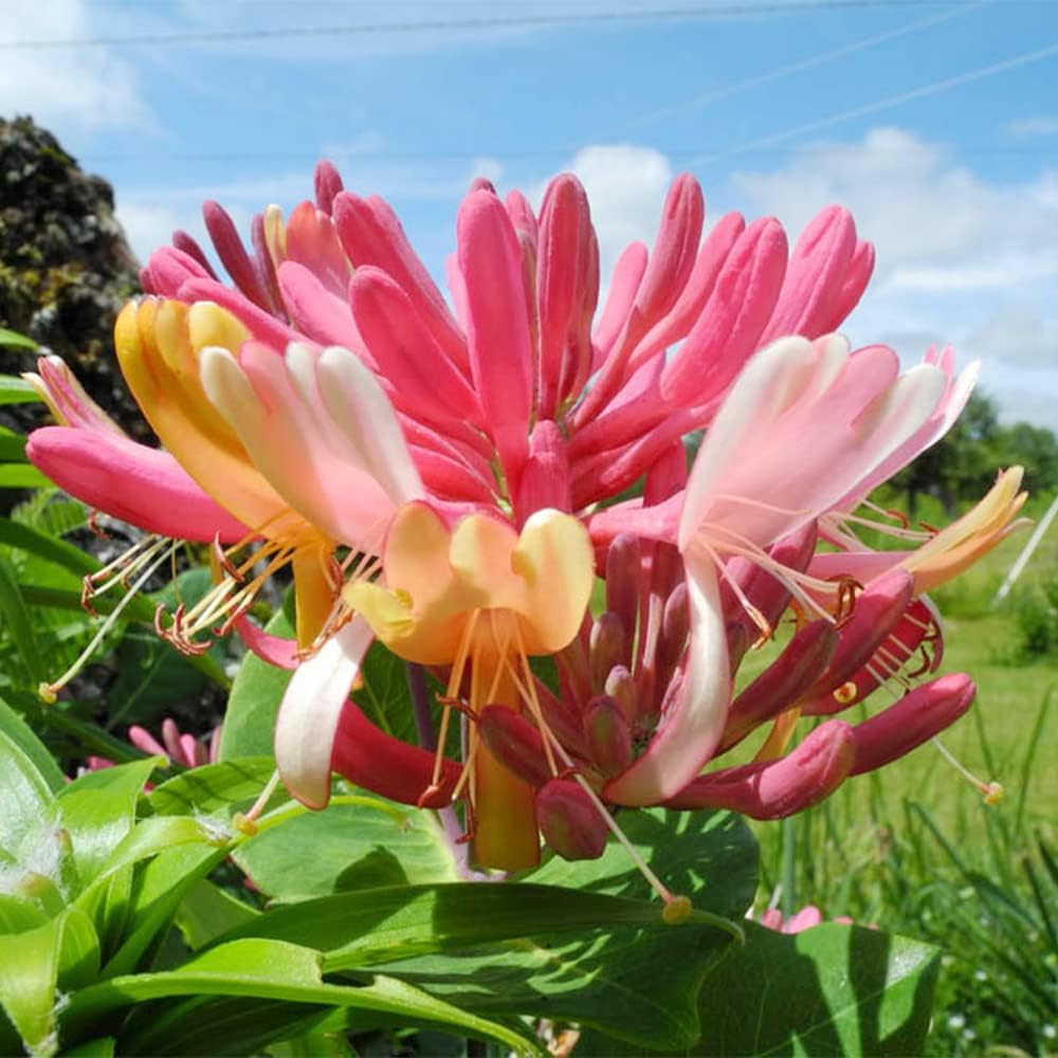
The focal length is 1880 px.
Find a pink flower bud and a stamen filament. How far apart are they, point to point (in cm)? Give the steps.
Pink flower bud: at (778, 778), depth ≈ 16.9 cm
Stamen filament: at (103, 630), depth ≈ 18.6 cm
Gap in the image plane ≈ 6.6 cm
Depth gap = 18.6 - 16.9 = 1.7 cm
Total distance = sqrt(gap in the image plane^2 + depth gap^2) = sqrt(6.6^2 + 1.7^2) = 6.8 cm
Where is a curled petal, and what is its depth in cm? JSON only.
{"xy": [688, 708], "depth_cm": 15.9}
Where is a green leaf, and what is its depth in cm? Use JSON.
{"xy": [443, 920], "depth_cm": 17.4}
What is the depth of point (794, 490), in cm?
16.6
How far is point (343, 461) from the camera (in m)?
0.160
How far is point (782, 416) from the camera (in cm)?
16.2
